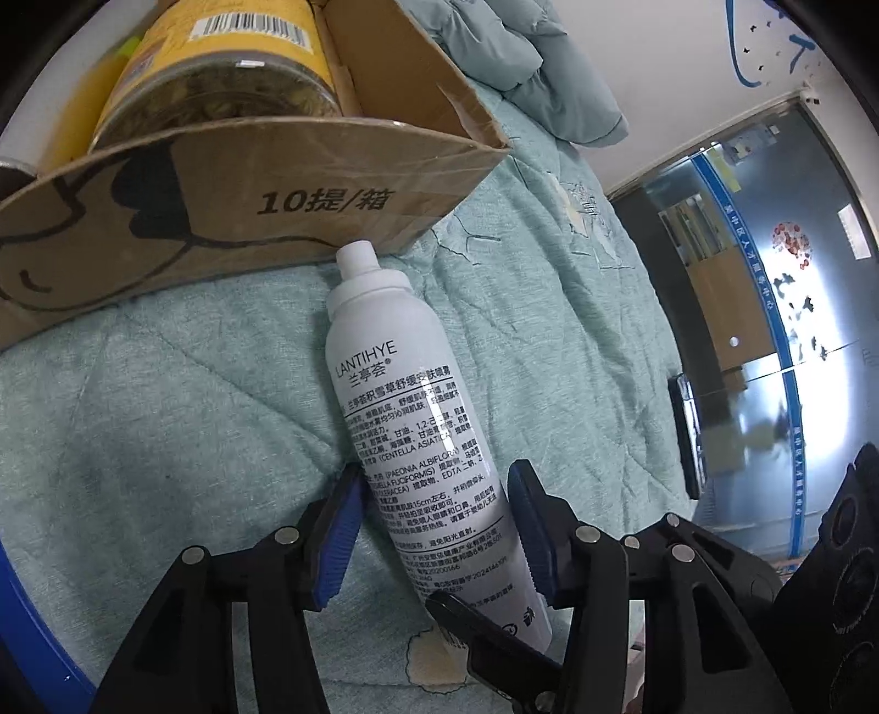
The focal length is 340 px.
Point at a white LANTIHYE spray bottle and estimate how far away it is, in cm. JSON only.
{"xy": [410, 440], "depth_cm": 9.6}
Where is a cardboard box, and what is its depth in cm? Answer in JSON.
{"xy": [220, 220], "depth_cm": 7.0}
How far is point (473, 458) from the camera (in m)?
0.100
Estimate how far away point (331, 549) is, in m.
0.073
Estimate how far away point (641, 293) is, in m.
0.355
